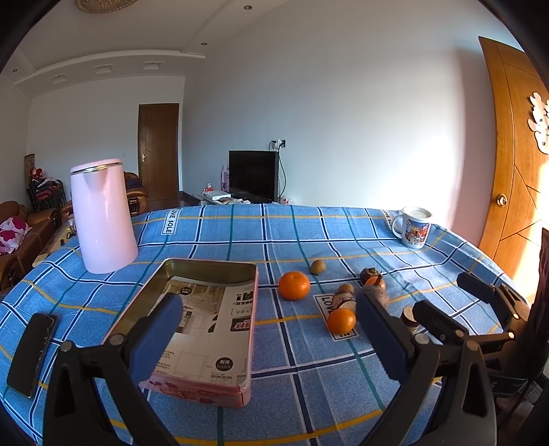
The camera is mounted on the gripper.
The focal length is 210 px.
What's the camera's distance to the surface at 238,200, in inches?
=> That's 81.9 inches.
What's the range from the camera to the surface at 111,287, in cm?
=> Somewhere near 27.8 centimetres.
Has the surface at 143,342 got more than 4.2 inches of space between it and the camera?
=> No
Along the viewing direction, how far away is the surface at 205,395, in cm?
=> Close to 13.3 centimetres.
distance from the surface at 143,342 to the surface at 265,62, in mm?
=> Best guess: 2399 millimetres.
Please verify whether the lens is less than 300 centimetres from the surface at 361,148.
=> Yes
